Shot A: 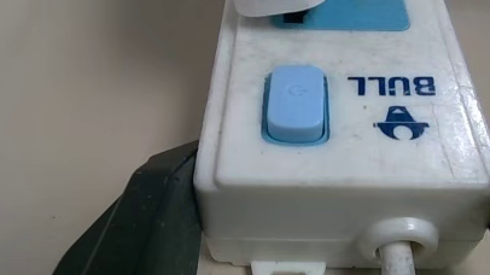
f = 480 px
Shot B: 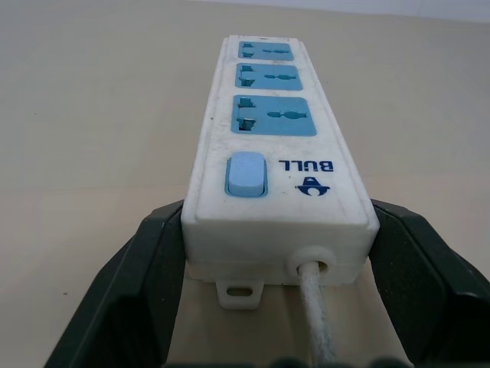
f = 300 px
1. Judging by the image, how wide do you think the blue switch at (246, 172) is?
about 12 mm
